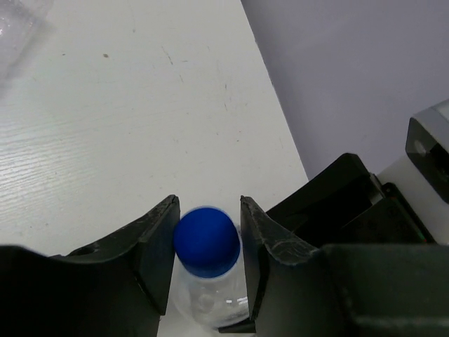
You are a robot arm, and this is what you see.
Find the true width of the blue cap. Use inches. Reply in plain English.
To fit around the blue cap, the fingers should spread 1.1 inches.
